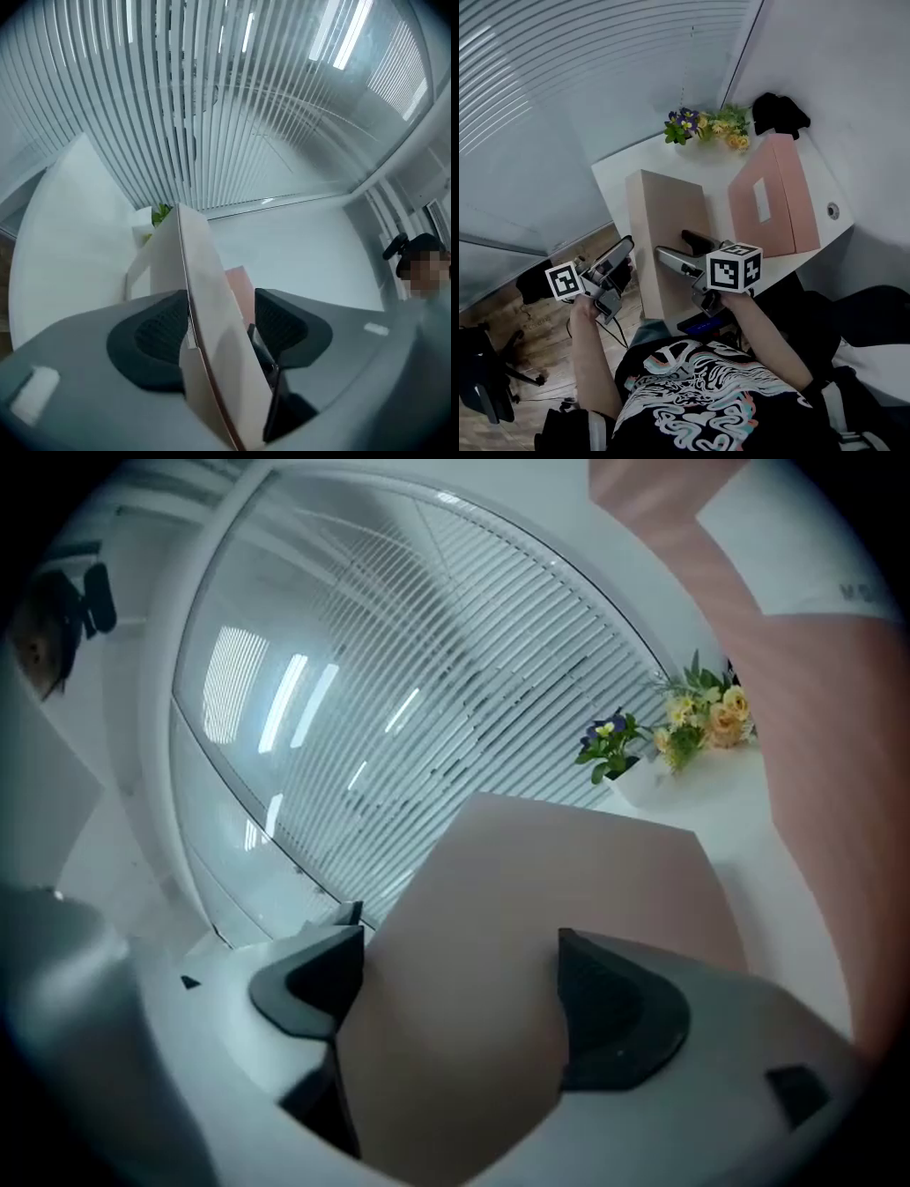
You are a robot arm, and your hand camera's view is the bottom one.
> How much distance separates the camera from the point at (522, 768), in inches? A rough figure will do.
17 in
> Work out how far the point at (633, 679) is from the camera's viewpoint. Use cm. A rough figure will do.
30 cm
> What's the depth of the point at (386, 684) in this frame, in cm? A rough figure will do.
40 cm
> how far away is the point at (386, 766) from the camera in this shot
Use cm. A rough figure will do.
48 cm
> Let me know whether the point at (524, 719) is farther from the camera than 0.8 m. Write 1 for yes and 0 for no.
0
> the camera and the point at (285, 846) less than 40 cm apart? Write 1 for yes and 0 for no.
0
